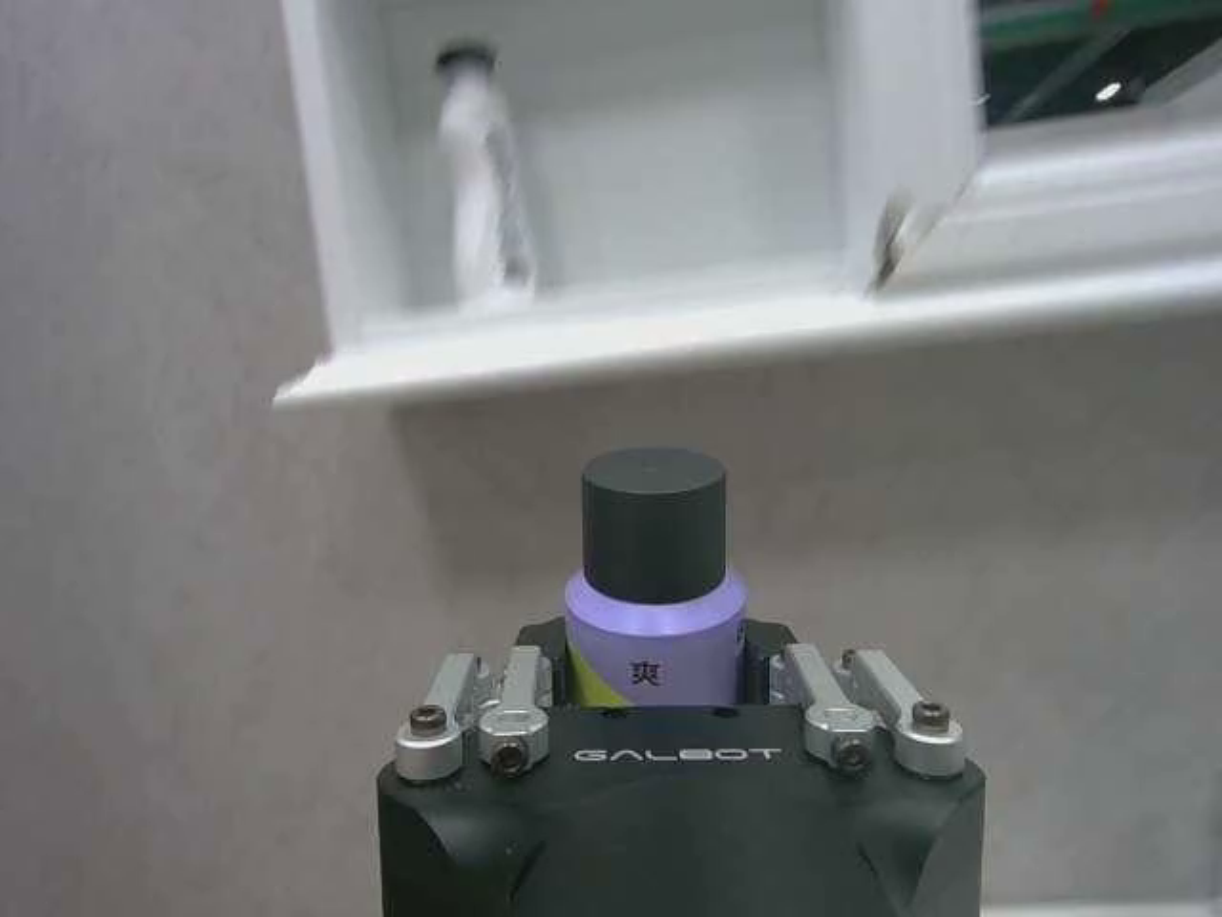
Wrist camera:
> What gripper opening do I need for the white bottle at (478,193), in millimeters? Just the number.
34
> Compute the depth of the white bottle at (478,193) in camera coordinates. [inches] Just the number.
15.1
